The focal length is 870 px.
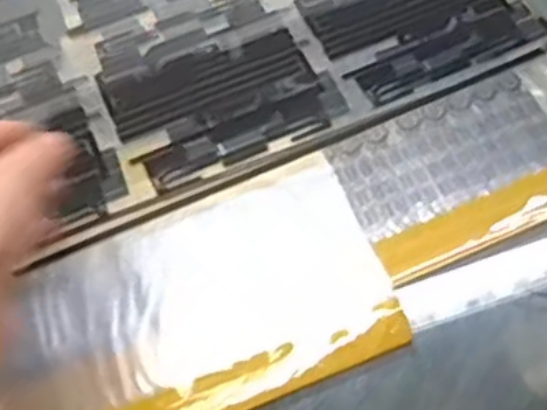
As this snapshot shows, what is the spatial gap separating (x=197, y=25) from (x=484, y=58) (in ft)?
0.613

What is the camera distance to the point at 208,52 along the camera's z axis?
0.560 meters

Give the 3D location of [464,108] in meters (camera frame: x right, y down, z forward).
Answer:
(0.113, -0.057, 0.510)

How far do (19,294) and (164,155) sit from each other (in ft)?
0.356

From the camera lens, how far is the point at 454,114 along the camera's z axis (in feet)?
1.668

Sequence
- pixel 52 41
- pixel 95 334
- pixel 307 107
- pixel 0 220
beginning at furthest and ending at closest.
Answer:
pixel 52 41 → pixel 307 107 → pixel 95 334 → pixel 0 220

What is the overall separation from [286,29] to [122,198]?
0.154 meters

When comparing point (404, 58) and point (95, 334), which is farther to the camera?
point (404, 58)

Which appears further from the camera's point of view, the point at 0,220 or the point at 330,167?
the point at 330,167

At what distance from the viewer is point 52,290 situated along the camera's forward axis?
0.478 meters

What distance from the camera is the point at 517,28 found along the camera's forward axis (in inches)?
21.06

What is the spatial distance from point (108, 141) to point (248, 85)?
0.089m

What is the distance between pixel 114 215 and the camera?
19.68 inches

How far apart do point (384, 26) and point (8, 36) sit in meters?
0.248

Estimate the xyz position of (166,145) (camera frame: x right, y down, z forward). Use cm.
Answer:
(-6.2, -3.5, 52.2)

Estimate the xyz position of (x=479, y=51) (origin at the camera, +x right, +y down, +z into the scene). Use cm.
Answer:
(12.8, -9.6, 53.1)

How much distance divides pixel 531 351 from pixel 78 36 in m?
0.381

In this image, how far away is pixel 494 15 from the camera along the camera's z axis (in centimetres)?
54.3

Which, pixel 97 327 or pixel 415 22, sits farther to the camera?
pixel 415 22

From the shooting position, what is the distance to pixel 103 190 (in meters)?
0.514

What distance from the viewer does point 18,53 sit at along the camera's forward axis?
1.921 feet

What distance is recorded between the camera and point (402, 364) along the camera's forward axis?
1.443 feet

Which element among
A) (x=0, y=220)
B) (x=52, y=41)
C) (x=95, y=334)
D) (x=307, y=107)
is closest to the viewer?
(x=0, y=220)
